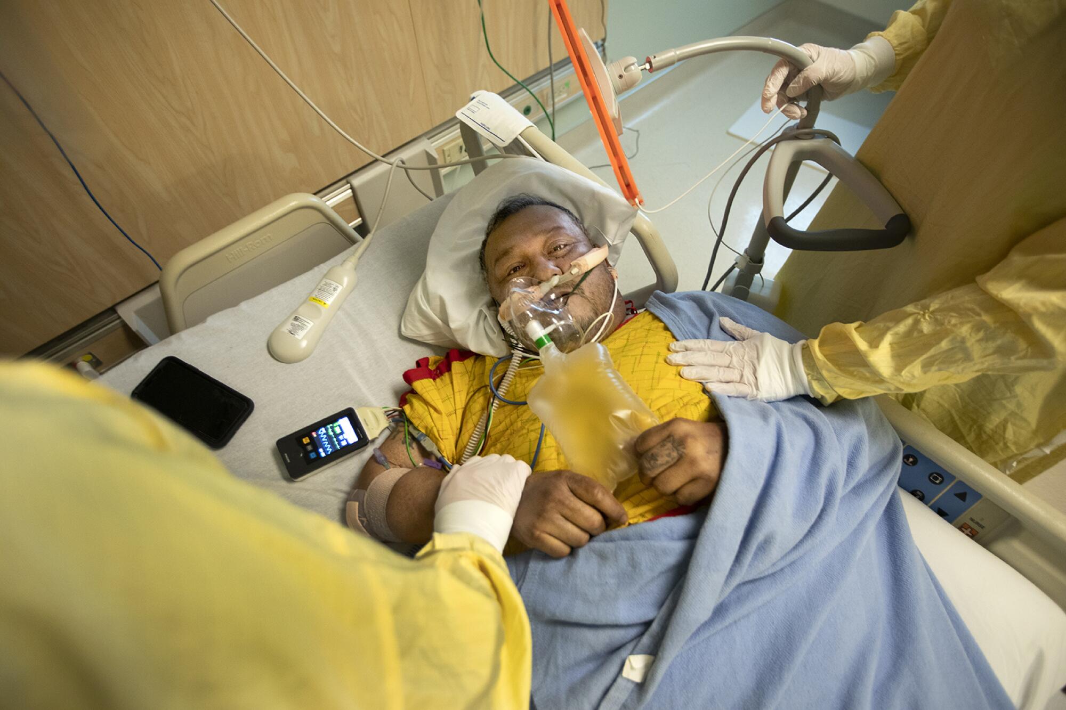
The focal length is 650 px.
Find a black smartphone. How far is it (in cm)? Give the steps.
Pixel: (194, 401)
Edge pixels: (146, 376), (240, 424)
Span in the image = sqrt((240 - 146)^2 + (424 - 376)^2) = 106 px
True span ≈ 14.7 cm
Depth = focal length * true span / span in the image = 650 * 14.7 / 106 = 90.1 cm
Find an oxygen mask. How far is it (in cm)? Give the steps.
Pixel: (539, 312)
Edge pixels: (507, 294), (580, 342)
Span in the image = sqrt((580 - 507)^2 + (342 - 294)^2) = 87 px
True span ≈ 11.9 cm
Depth = focal length * true span / span in the image = 650 * 11.9 / 87 = 88.9 cm
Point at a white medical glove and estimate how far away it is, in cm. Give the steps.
Pixel: (743, 365)
Edge pixels: (667, 356), (806, 375)
Span in the image = sqrt((806 - 667)^2 + (375 - 356)^2) = 140 px
True span ≈ 17.7 cm
Depth = focal length * true span / span in the image = 650 * 17.7 / 140 = 82.2 cm
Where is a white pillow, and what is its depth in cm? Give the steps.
Pixel: (461, 237)
Edge pixels: (402, 333), (583, 177)
Span in the image = sqrt((583 - 402)^2 + (333 - 177)^2) = 239 px
True span ≈ 36.9 cm
Depth = focal length * true span / span in the image = 650 * 36.9 / 239 = 100.4 cm
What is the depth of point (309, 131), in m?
1.262
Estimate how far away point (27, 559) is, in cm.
32.1
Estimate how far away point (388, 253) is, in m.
1.094
